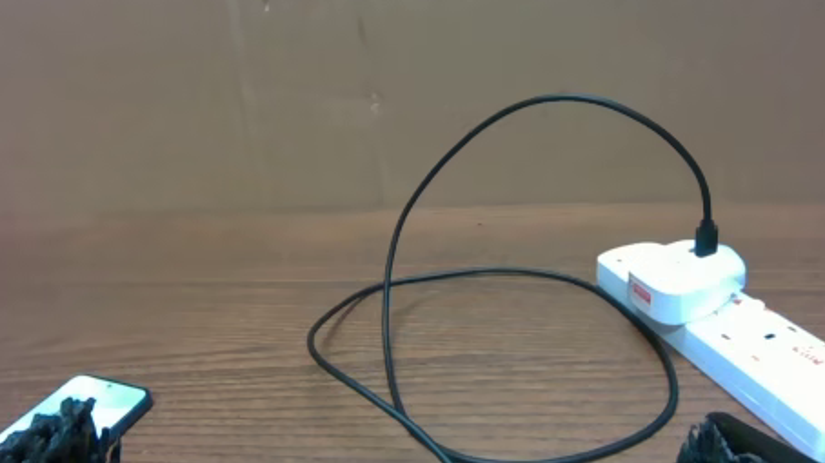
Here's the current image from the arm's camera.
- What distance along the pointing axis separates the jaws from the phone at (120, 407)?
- approx. 22.7 centimetres
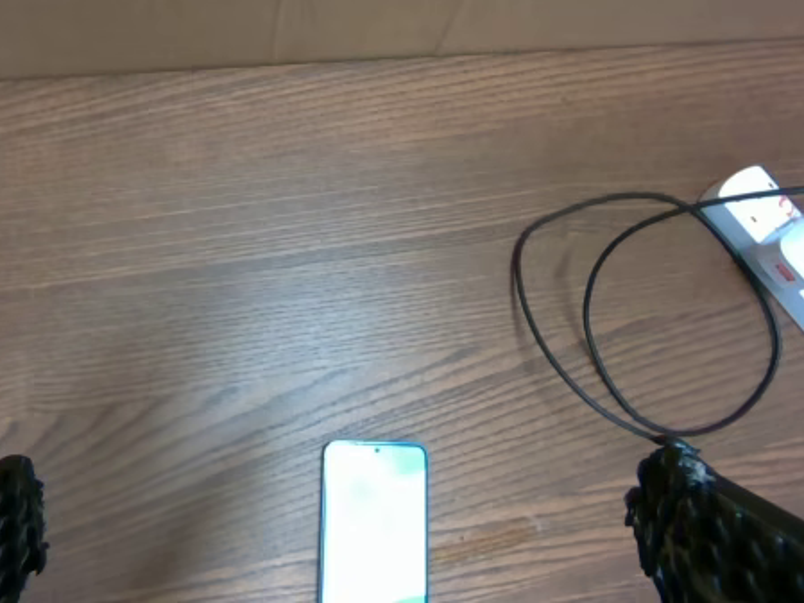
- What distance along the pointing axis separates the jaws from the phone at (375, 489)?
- approx. 23.4 centimetres
